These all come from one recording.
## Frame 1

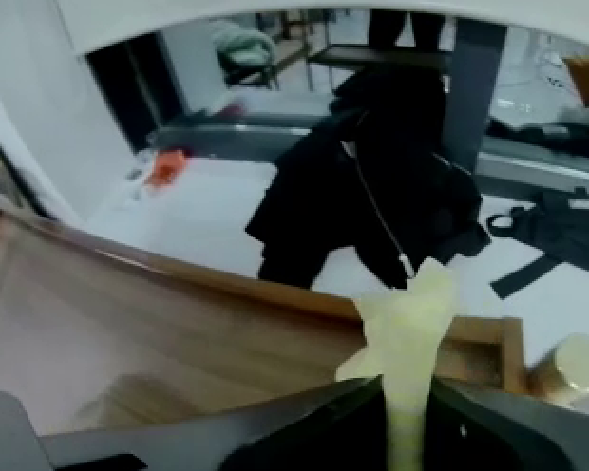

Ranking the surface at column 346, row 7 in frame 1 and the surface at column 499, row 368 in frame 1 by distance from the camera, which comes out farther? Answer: The surface at column 346, row 7 in frame 1, by depth.
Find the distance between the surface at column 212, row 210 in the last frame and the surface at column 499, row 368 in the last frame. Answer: Just about 665 mm.
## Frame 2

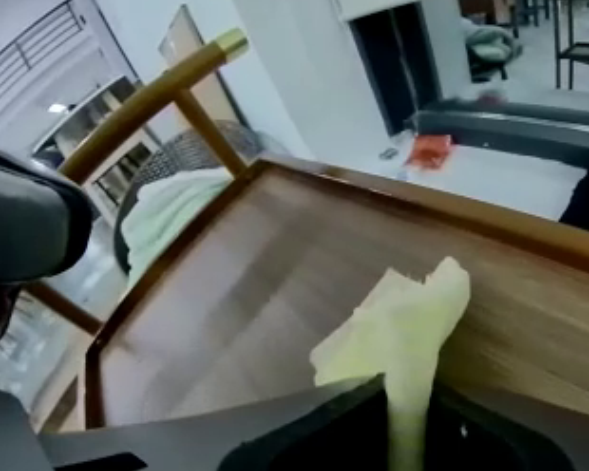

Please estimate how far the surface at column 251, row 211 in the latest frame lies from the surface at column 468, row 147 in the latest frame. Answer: Around 590 mm, point to point.
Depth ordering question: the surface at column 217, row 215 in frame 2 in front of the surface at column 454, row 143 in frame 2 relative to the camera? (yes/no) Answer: Yes
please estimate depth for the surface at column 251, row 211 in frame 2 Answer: Its depth is about 278 mm.
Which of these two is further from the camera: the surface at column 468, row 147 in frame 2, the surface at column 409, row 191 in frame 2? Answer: The more distant is the surface at column 468, row 147 in frame 2.
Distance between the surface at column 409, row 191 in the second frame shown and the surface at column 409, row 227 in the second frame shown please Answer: Estimated: 21 mm.
